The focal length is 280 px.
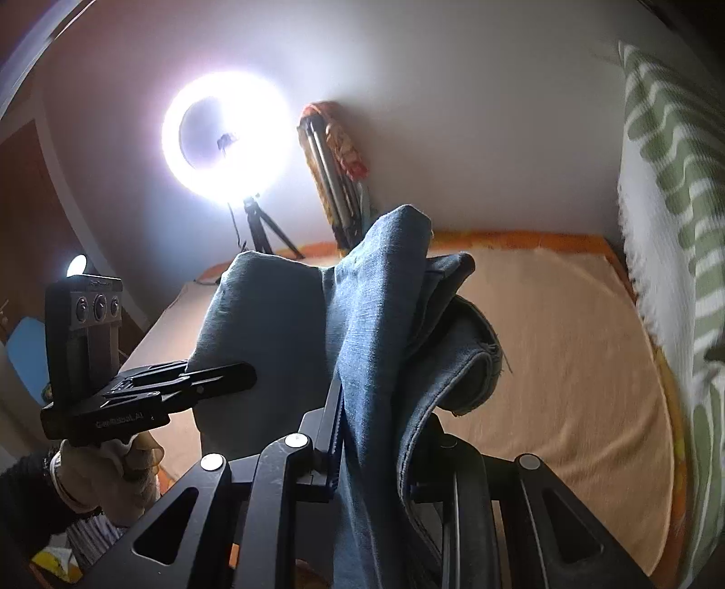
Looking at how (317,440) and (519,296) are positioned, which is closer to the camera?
(317,440)

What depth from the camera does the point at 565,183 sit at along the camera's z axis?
399mm

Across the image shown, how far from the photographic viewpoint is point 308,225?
0.670m

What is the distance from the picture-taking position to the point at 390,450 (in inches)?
3.36

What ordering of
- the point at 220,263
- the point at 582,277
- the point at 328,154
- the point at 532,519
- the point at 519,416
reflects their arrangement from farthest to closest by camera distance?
the point at 220,263, the point at 328,154, the point at 582,277, the point at 519,416, the point at 532,519

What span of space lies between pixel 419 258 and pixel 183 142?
2.013ft

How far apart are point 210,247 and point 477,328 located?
3.099ft

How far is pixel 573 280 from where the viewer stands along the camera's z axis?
0.354 metres

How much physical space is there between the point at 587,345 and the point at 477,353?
0.317m

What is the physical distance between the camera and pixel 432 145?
450 millimetres

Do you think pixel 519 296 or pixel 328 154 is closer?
pixel 519 296

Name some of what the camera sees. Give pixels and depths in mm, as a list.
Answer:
- bed [567, 326]: 305 mm
- hem [476, 362]: 87 mm
- tripod [226, 136]: 433 mm

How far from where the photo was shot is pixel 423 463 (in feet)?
0.257

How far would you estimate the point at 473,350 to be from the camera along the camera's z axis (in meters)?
0.086

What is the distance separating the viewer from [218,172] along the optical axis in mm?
477

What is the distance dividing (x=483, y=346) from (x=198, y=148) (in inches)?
25.36

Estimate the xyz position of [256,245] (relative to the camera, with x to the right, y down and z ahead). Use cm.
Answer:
(-23.9, -15.5, 57.2)

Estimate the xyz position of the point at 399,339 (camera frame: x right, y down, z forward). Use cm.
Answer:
(1.3, 0.8, 10.0)
